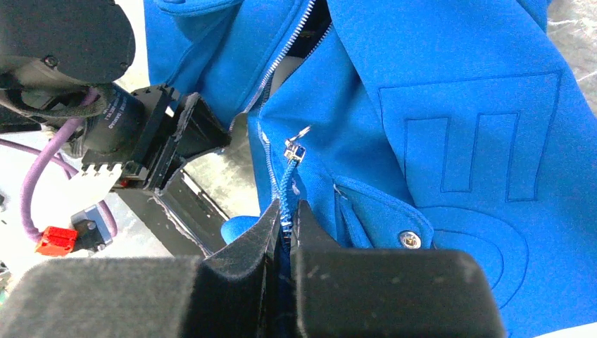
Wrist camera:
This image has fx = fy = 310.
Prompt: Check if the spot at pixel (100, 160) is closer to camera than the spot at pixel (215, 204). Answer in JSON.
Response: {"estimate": true}

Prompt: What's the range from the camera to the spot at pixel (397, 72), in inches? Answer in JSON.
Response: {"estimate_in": 8.5}

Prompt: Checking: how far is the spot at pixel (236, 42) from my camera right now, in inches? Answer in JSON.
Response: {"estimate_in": 9.4}

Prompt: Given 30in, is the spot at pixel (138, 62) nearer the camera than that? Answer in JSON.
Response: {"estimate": true}

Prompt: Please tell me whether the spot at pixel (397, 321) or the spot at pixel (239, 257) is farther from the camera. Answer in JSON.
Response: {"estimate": "spot at pixel (239, 257)"}

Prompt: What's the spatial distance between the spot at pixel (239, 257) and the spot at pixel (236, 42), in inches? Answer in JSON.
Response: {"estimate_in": 8.1}

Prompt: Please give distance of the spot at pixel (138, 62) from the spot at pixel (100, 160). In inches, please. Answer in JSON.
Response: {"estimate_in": 8.1}

